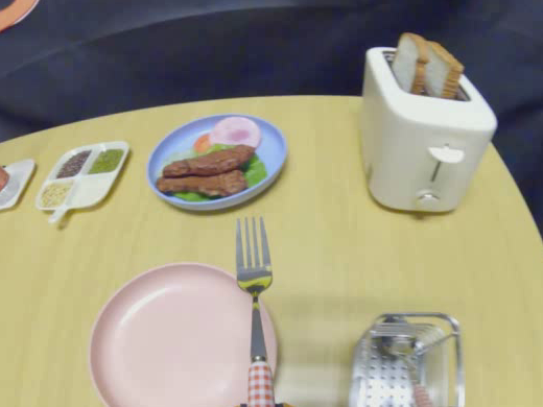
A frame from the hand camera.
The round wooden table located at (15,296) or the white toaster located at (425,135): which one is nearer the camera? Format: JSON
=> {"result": "white toaster"}
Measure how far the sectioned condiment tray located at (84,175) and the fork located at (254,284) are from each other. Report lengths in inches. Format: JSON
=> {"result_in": 17.5}
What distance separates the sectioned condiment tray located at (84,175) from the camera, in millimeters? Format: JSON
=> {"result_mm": 496}
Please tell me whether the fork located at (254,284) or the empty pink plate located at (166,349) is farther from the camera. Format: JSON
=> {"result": "empty pink plate"}
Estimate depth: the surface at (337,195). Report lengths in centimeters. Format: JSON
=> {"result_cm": 44.8}
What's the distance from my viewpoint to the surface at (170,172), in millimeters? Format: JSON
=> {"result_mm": 452}
